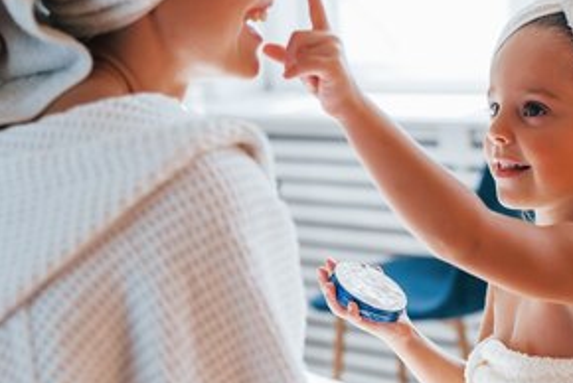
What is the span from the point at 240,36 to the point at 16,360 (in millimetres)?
377

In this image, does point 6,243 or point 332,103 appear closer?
point 6,243

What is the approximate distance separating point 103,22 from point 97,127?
0.14m

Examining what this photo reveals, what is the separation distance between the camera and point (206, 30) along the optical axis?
0.91m

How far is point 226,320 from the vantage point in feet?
2.34

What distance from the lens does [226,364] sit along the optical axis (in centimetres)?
72

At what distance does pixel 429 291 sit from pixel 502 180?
5.02 feet

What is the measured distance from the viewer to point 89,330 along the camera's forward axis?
0.69m

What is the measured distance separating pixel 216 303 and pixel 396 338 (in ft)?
2.15

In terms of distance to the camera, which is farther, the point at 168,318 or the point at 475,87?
the point at 475,87

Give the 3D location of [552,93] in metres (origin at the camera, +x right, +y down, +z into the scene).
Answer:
(0.29, -0.11, 1.18)

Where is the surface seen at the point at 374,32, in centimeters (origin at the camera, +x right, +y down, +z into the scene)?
(31, -55, 370)

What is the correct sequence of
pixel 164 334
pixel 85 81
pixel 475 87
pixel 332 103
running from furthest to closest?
1. pixel 475 87
2. pixel 332 103
3. pixel 85 81
4. pixel 164 334

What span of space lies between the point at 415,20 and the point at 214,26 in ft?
9.09

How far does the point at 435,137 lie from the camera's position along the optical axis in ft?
10.0

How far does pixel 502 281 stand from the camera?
1.10m

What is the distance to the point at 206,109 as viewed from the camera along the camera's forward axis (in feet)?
12.2

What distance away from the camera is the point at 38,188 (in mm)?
735

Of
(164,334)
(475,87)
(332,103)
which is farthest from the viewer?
(475,87)

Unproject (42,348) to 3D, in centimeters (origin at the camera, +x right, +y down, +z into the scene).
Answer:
(-16, 10, 68)

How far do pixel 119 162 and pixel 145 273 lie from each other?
0.26 feet

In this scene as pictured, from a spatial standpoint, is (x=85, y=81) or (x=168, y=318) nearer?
(x=168, y=318)

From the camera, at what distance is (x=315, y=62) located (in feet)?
3.56
